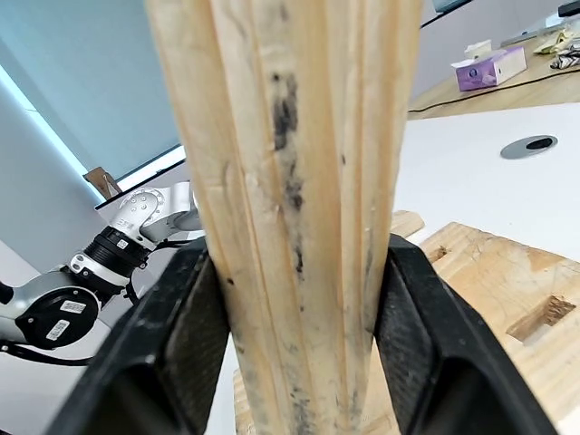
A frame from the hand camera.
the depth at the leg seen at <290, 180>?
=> 6 centimetres
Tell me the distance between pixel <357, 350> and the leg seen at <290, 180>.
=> 5 centimetres
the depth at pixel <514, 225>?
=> 26 centimetres
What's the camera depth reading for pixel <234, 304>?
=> 7 centimetres
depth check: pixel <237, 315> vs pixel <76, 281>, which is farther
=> pixel <76, 281>
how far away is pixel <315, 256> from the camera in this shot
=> 6 centimetres
